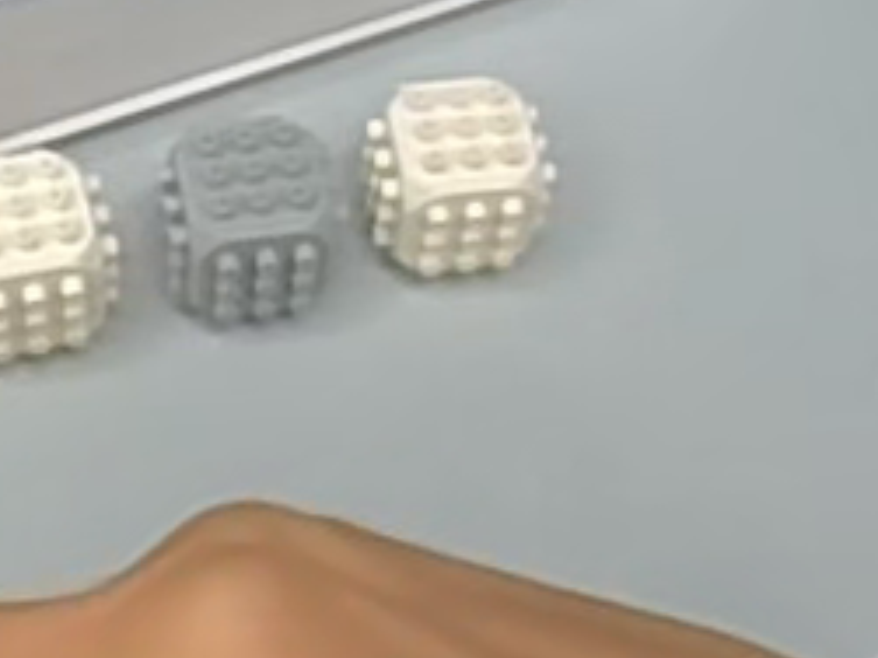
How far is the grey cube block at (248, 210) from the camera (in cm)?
45.4
